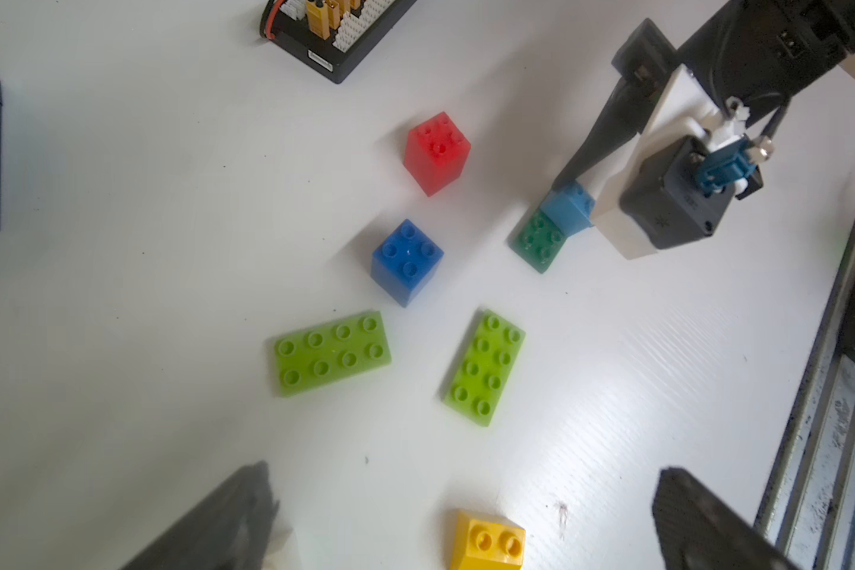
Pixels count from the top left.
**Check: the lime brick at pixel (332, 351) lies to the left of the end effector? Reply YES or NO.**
YES.

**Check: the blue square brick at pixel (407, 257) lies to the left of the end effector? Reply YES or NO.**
YES.

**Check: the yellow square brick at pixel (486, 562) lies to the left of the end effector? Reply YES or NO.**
NO.

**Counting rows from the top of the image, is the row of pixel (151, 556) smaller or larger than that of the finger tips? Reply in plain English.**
The row number is larger for pixel (151, 556).

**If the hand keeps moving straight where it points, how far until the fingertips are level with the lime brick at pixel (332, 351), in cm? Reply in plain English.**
Ignoring sideways offset, the lime brick at pixel (332, 351) is ahead of the fingertips along the tool axis by 12.4cm.

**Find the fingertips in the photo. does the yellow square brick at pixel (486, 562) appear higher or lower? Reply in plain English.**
In the photo, the yellow square brick at pixel (486, 562) appears lower than the fingertips.

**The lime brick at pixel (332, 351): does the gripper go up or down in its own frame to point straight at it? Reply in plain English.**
In the tool frame, pointing straight at the lime brick at pixel (332, 351) requires the gripper to move down.

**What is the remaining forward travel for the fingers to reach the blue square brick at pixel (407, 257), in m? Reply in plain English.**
Only counting the approach direction, the blue square brick at pixel (407, 257) is forward of the fingertip plane by 0.150m.

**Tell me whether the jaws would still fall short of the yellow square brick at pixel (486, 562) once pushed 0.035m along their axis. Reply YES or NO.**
YES.

